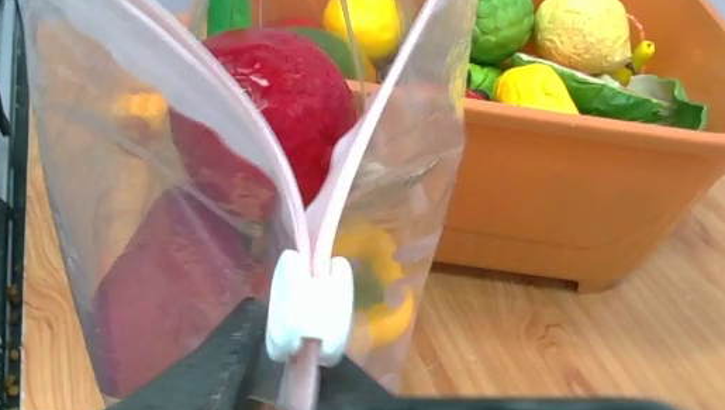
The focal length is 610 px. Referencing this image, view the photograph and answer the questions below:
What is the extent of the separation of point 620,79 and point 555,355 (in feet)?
0.808

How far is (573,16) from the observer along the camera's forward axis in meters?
0.525

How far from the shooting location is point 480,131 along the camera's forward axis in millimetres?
360

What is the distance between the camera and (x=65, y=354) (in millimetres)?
368

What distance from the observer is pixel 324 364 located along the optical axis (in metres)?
0.098

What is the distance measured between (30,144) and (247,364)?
0.497 meters

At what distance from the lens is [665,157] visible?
37.1 centimetres

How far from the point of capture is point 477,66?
543mm

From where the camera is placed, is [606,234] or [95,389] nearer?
[95,389]

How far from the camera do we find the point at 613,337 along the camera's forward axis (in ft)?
1.516

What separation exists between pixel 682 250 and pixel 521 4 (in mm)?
253

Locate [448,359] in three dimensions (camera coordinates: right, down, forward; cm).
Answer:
(5.9, 10.8, 42.1)

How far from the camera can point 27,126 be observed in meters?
0.527

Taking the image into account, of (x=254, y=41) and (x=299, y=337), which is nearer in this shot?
(x=299, y=337)

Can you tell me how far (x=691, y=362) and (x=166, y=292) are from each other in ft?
1.395

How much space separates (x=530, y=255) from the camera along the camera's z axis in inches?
17.69

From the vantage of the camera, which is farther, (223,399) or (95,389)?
(95,389)

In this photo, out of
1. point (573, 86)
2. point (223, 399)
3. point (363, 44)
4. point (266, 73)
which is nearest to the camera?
point (223, 399)

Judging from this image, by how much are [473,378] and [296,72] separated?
284 millimetres

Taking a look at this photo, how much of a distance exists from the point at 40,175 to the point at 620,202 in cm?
43.9

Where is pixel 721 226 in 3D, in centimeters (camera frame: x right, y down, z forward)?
(32.7, 2.1, 58.6)

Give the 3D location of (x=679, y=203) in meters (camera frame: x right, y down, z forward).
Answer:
(0.201, 0.000, 0.408)

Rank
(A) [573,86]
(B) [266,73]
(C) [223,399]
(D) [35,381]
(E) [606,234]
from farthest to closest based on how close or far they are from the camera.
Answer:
(A) [573,86] > (E) [606,234] > (D) [35,381] > (B) [266,73] > (C) [223,399]
